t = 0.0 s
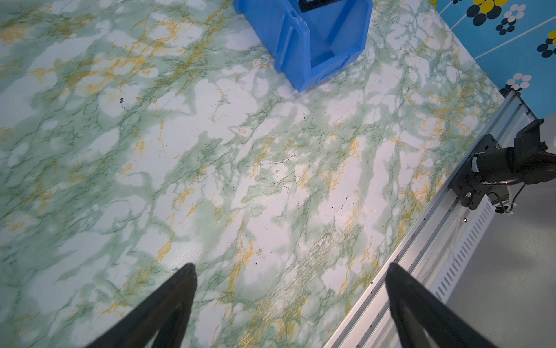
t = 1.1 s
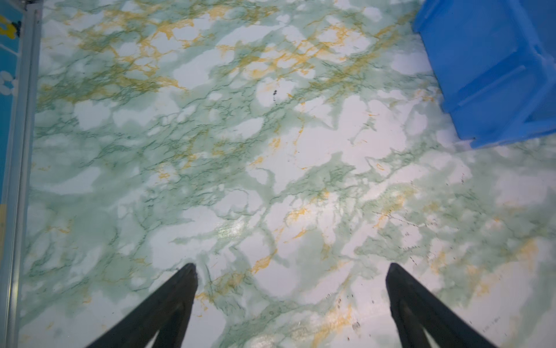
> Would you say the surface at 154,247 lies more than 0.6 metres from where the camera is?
no
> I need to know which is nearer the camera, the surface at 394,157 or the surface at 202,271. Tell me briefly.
Going with the surface at 202,271.
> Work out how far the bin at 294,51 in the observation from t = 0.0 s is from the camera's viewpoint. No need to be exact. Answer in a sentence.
It's 0.30 metres away.
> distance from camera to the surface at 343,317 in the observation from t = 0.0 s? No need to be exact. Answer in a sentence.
Its depth is about 0.30 metres.
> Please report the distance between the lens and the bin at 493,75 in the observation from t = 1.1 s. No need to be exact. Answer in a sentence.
Its depth is about 0.22 metres.
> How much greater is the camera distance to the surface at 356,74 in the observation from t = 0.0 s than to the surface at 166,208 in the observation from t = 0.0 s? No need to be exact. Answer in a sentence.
It's 0.14 metres deeper.
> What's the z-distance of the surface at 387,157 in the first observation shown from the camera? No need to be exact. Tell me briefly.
0.39 metres.
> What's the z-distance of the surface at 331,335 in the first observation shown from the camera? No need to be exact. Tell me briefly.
0.29 metres.
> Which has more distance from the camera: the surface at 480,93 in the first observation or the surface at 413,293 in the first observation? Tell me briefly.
Probably the surface at 480,93 in the first observation.
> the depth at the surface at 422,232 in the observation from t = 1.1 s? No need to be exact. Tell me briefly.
Roughly 0.25 metres from the viewpoint.
